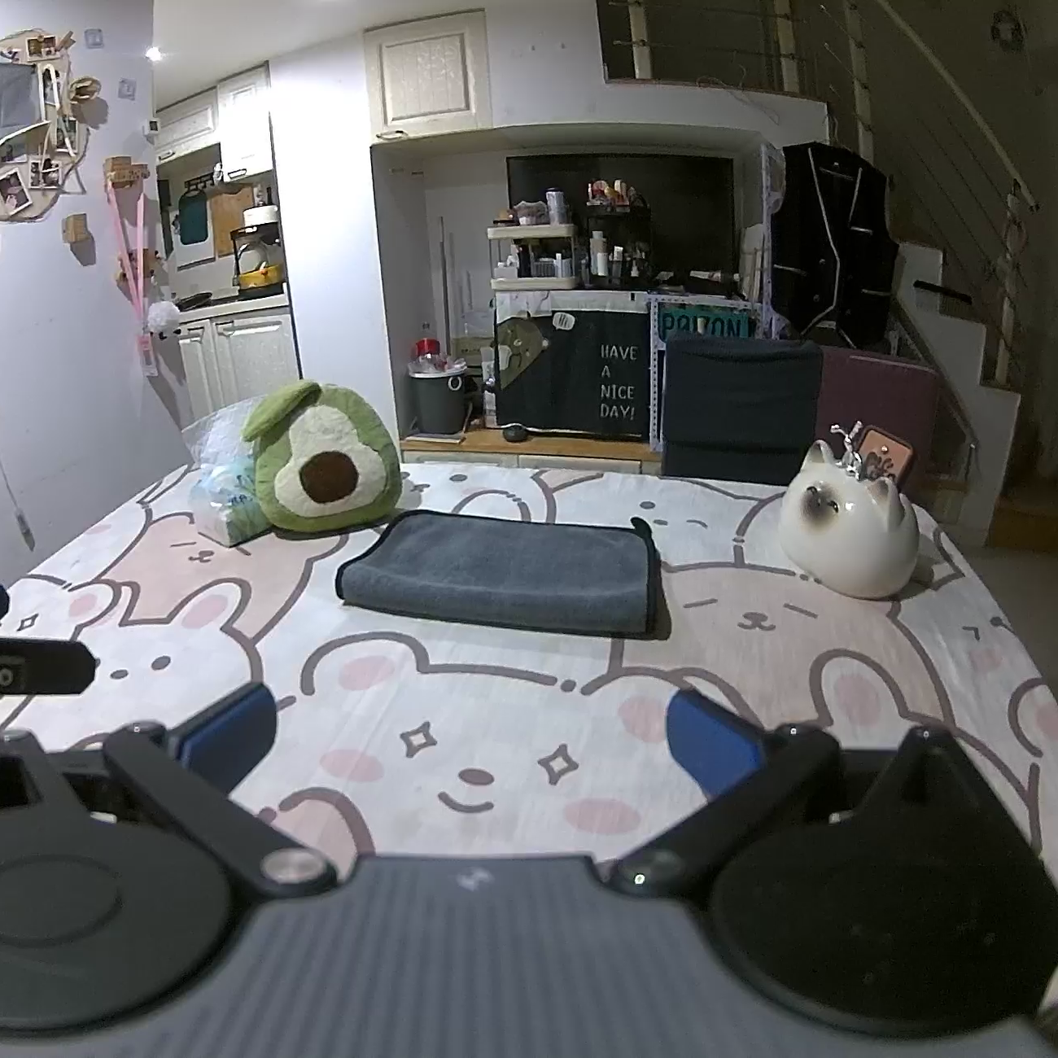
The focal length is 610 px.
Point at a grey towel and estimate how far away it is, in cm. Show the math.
Position in the image: (443, 567)
Opposite edges: (342, 565), (659, 578)
Apparent span = sqrt((659 - 342)^2 + (578 - 565)^2) = 317 px
Actual span ≈ 30.6 cm
Depth = focal length * actual span / apparent span = 610 * 30.6 / 317 = 58.9 cm
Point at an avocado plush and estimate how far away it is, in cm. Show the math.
Position in the image: (326, 456)
Opposite edges: (305, 380), (338, 528)
Apparent span = sqrt((338 - 305)^2 + (528 - 380)^2) = 152 px
Actual span ≈ 18.3 cm
Depth = focal length * actual span / apparent span = 610 * 18.3 / 152 = 73.4 cm
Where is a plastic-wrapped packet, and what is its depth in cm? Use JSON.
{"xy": [227, 516], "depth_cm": 68.0}
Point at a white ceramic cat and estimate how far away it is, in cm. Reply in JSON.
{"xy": [846, 531], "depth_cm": 50.3}
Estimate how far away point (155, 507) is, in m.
0.826
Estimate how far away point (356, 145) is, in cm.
188.5
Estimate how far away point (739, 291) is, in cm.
209.5
